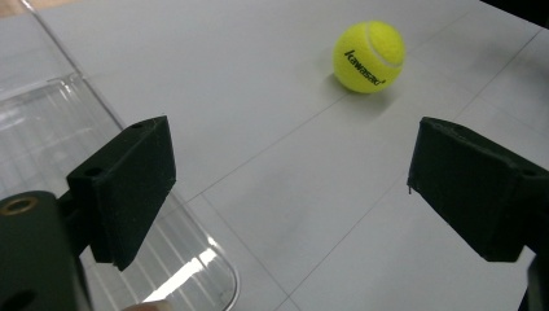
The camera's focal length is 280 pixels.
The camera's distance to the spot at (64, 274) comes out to 1.8 in.
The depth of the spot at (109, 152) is 2.9 in.
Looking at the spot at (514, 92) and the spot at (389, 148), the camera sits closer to the spot at (389, 148).
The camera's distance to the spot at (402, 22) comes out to 15.6 in.
